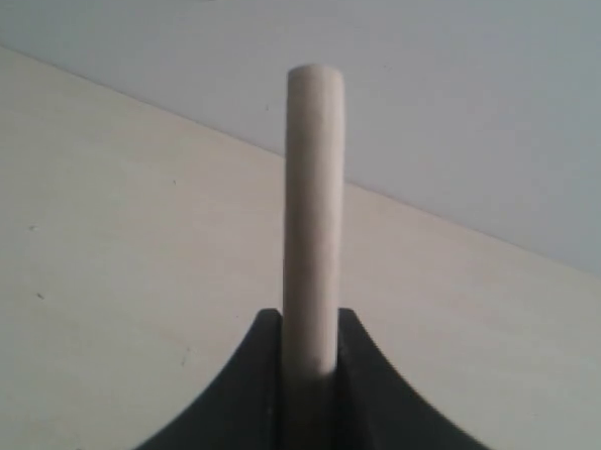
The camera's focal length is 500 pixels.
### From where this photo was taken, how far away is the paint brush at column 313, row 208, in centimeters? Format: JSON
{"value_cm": 8.7}

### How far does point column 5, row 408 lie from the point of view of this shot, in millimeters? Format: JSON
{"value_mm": 221}

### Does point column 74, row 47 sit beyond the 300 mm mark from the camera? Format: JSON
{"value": true}

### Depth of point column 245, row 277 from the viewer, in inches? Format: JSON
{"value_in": 13.5}

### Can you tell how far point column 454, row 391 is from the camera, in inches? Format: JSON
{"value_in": 12.9}

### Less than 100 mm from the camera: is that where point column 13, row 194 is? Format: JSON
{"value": false}

